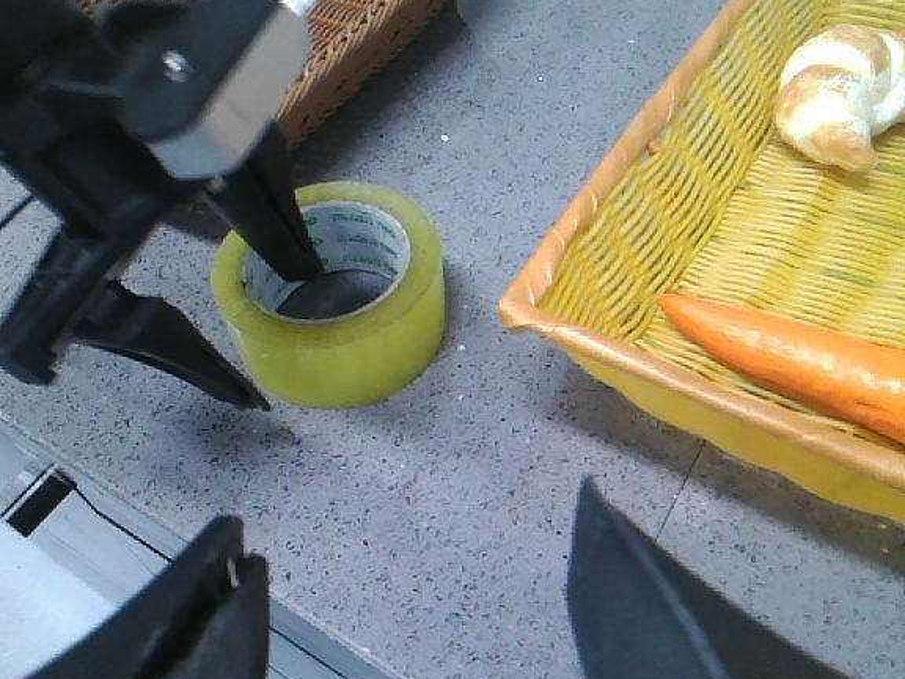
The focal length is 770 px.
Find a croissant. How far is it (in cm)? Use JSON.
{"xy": [839, 98], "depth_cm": 39.5}
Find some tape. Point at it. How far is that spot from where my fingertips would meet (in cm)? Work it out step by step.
Where the fingertips would meet: pixel (417, 566), depth ~ 11.7 cm
Tape: pixel (330, 357), depth ~ 34.2 cm
Forward = object depth - fingertip depth = 34.2 - 11.7 = 22.5 cm
Right of the fingertips ~ -3.3 cm
Down from the fingertips ~ -3.0 cm
Distance = sqrt(forward**2 + right**2 + down**2) = sqrt(22.5**2 + (-3.3)**2 + (-3.0)**2) = 22.9 cm
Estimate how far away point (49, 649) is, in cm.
115.7
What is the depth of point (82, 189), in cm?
25.8
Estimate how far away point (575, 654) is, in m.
0.292
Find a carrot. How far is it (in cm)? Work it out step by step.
Pixel: (847, 376)
Opposite edges: (775, 390), (801, 323)
Size in pixels = sqrt((801 - 775)**2 + (390 - 323)**2) = 72 px
Physical size ~ 2.9 cm
Depth = focal length * physical size / size in pixels = 770 * 2.9 / 72 = 31.0 cm
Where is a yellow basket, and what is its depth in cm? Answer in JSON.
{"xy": [701, 206], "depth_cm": 39.8}
